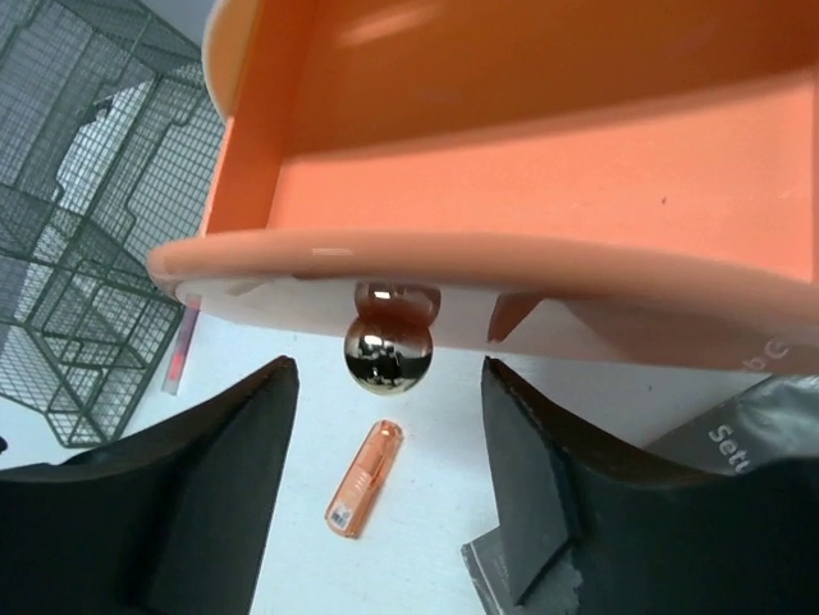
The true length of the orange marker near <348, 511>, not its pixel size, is 84 millimeters.
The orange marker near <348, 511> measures 26 millimeters across.
